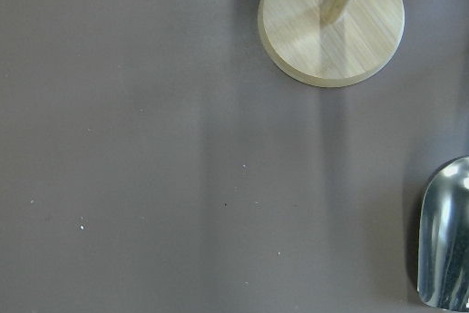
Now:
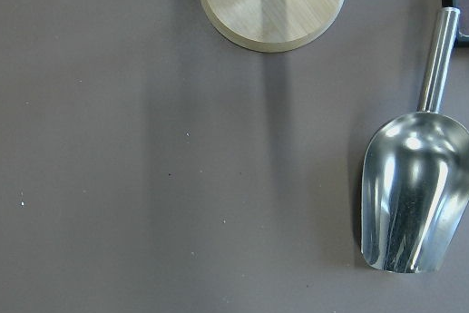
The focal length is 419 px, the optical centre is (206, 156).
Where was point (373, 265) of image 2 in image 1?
[427, 302]
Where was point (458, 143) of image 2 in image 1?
out of view
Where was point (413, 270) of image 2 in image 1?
[468, 309]
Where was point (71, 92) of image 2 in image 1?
[131, 120]
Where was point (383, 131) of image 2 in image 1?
[442, 171]
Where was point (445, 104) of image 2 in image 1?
out of view
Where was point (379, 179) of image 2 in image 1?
[437, 217]
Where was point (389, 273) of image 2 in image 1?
[443, 311]
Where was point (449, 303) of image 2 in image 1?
out of view
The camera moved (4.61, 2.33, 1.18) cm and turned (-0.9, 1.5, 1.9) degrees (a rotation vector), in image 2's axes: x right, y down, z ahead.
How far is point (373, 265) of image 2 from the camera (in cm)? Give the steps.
In image 1: (427, 302)
Lens distortion: small
Corrected for the turn = (427, 302) rotated by (0.9, -1.5, -1.9) degrees = (417, 286)
Parallax in x = 417 - 373 = 44 px
Pixels from centre = 417 - 206 = 211 px
Depth = (focal length * move right - pixels from centre * move ahead) / parallax = (419 * 4.61 - 211 * 1.18) / 44 = (1931.59 - 248.98) / 44 = 1682.61 / 44 = 38.2 cm
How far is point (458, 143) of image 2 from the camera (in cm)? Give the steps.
In image 1: out of view, so can't triangulate
Depth by eye ≈ 36.4 cm
